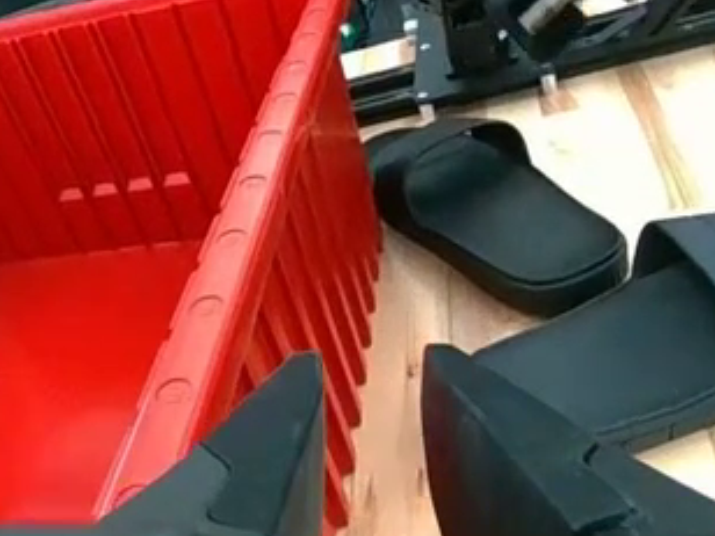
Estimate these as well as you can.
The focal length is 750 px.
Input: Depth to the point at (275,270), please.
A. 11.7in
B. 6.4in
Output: A
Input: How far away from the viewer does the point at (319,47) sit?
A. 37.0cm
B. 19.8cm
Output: A
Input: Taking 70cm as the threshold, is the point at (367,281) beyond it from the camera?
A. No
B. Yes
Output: A
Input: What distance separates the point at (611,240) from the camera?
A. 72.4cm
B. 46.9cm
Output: B
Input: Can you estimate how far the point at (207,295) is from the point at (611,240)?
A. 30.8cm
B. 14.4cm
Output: A
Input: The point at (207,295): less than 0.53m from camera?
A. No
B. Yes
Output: B
